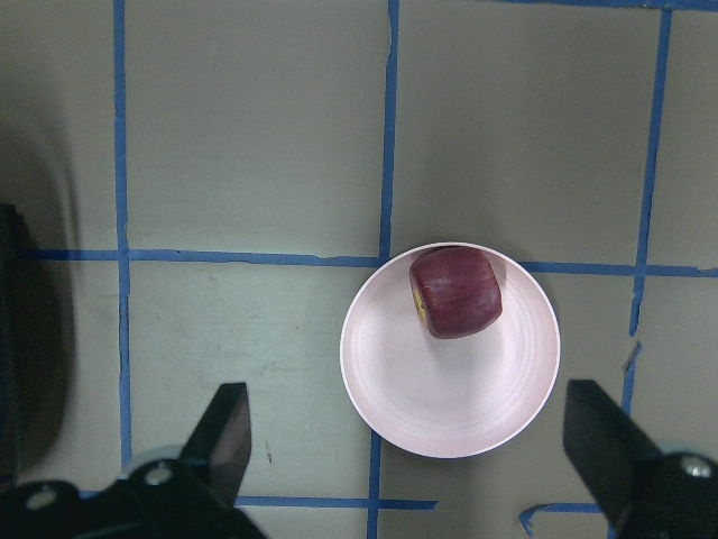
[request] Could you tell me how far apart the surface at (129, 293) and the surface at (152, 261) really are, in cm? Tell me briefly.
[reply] The distance of the surface at (129, 293) from the surface at (152, 261) is about 4 centimeters.
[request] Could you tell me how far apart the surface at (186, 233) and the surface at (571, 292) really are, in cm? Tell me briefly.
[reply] The distance of the surface at (186, 233) from the surface at (571, 292) is about 36 centimeters.
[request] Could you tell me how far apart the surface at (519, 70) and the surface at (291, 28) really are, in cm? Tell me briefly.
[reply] The distance of the surface at (519, 70) from the surface at (291, 28) is about 21 centimeters.
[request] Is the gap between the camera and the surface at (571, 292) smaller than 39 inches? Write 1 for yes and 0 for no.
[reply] 1
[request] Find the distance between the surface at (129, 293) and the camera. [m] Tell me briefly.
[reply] The camera is separated from the surface at (129, 293) by 0.49 meters.
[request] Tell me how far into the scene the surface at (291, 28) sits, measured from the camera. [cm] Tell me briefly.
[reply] From where the picture was taken, the surface at (291, 28) is about 46 centimeters away.
